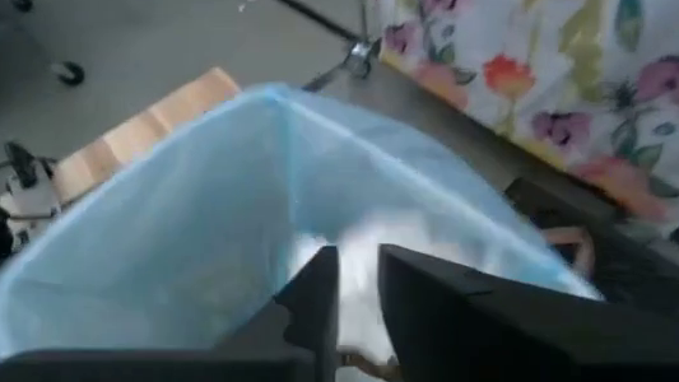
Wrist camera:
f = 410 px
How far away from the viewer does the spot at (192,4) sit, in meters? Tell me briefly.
Roughly 2.46 m from the viewpoint.
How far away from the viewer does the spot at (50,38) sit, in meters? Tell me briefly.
Roughly 2.42 m from the viewpoint.
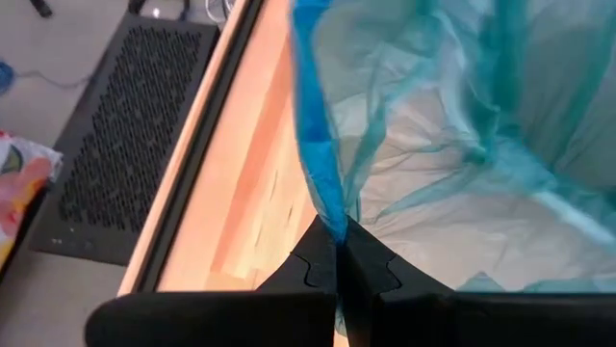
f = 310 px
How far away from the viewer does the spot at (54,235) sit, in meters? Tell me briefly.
Roughly 0.62 m from the viewpoint.
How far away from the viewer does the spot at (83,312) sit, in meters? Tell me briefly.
Roughly 1.07 m from the viewpoint.
